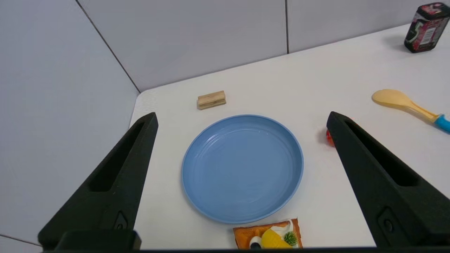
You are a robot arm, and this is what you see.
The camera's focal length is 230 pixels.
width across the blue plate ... 19.6cm.
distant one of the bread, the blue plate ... The blue plate.
